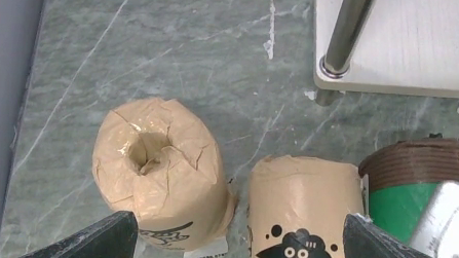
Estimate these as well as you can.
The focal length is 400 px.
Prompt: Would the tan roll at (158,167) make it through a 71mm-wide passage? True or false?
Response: False

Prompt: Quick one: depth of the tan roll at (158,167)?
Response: Depth: 31.7cm.

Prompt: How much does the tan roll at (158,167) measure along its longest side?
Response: Best guess, 14.3cm.

